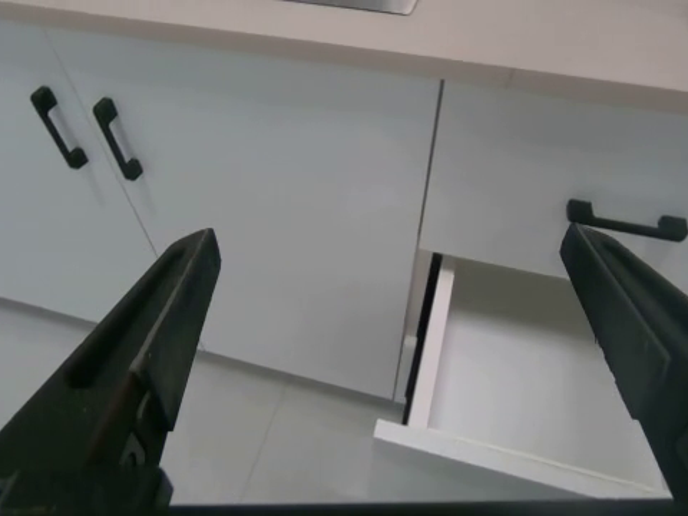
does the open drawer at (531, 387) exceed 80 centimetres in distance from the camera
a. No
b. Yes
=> a
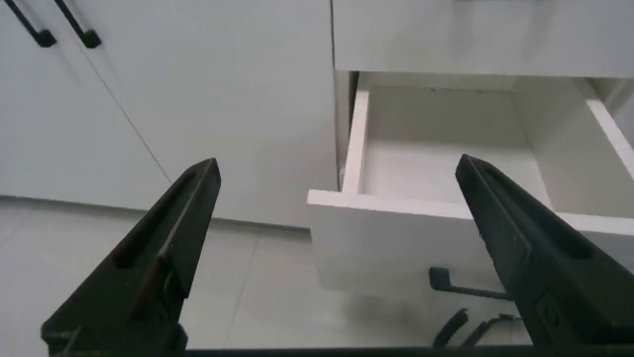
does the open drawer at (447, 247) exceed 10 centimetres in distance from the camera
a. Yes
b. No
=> a
